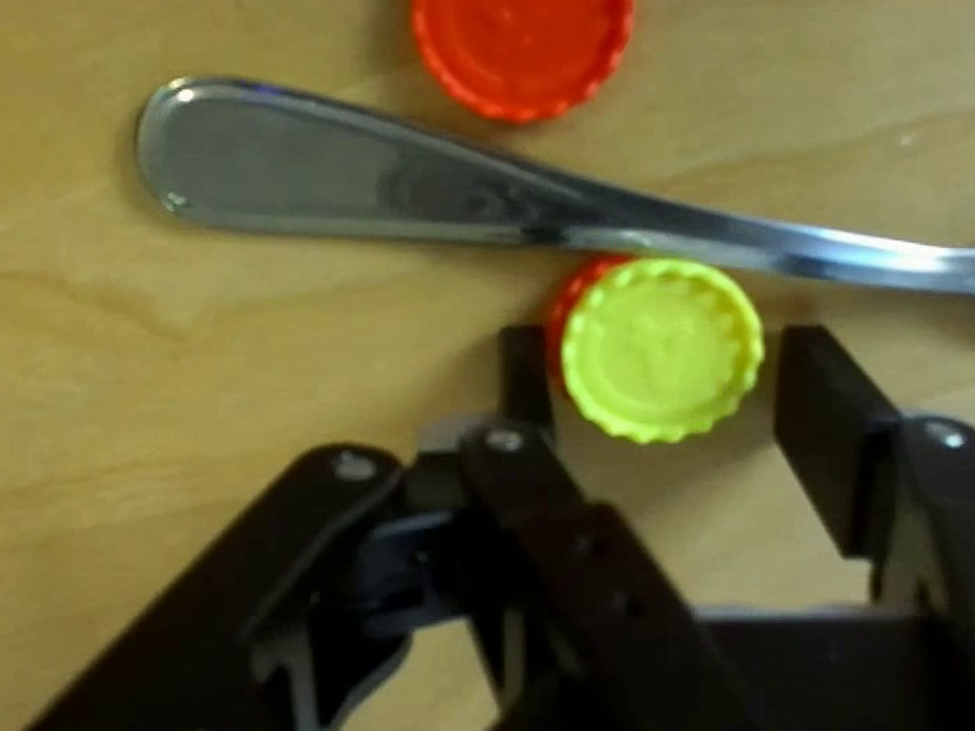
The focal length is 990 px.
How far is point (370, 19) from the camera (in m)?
0.147
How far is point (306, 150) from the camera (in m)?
0.151
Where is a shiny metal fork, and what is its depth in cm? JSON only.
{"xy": [741, 238], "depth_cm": 15.4}
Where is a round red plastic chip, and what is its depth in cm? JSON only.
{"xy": [568, 297], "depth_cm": 16.1}
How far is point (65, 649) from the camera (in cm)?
19.3
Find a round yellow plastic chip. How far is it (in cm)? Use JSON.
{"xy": [664, 351], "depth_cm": 16.2}
